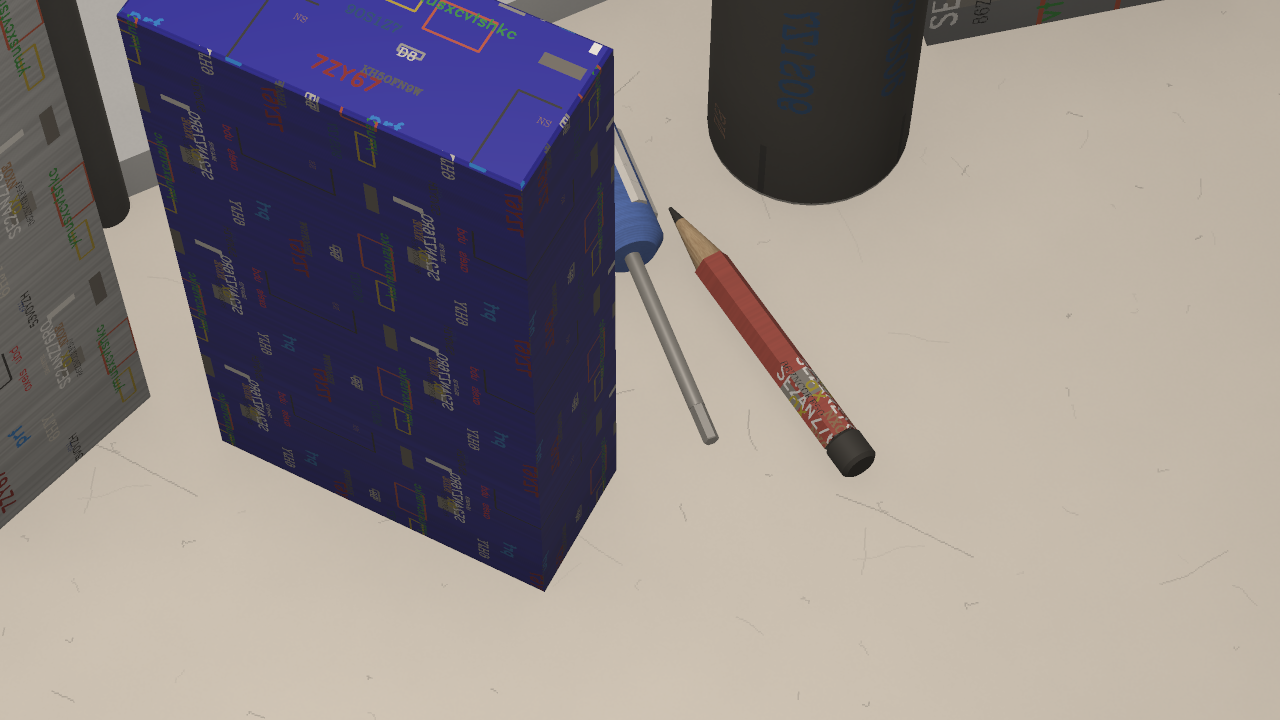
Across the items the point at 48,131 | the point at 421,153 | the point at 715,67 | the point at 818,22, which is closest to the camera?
the point at 421,153

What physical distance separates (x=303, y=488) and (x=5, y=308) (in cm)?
9.8

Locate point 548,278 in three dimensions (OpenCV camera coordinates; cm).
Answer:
(-1.9, -1.7, 58.8)

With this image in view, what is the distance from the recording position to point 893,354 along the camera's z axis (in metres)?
0.73

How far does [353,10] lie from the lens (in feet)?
1.86

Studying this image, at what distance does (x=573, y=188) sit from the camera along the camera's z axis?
0.58 meters

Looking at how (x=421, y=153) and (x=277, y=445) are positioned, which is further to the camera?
(x=277, y=445)

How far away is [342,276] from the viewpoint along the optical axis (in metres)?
0.61

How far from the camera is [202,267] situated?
64.2 cm

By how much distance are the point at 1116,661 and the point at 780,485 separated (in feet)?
0.30

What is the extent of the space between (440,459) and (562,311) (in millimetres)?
71

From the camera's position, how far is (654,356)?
2.397 feet

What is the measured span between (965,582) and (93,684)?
0.686 feet

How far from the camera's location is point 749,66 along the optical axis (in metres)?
0.71

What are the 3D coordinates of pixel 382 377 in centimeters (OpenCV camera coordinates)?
(-5.7, 0.4, 64.3)

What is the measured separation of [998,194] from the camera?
756 millimetres

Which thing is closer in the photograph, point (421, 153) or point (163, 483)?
point (421, 153)
